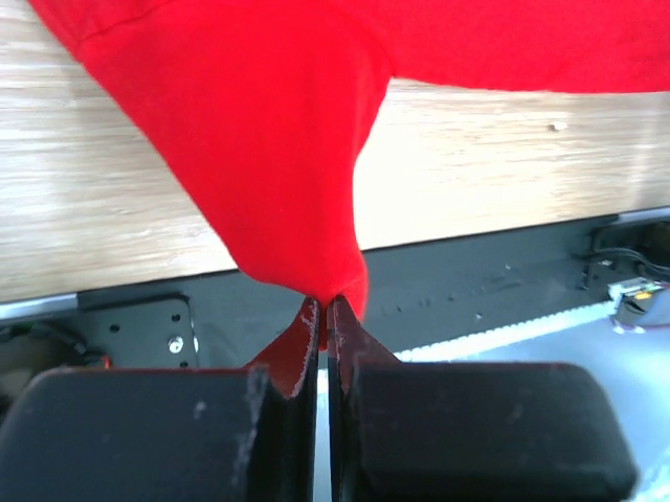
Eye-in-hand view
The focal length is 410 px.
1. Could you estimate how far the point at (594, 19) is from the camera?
0.305 metres
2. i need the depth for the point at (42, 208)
0.253 metres
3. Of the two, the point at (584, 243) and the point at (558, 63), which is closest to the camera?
the point at (558, 63)
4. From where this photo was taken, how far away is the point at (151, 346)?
0.299 metres
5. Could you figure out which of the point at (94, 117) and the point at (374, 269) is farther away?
the point at (374, 269)
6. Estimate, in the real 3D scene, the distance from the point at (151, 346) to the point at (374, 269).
0.184 metres
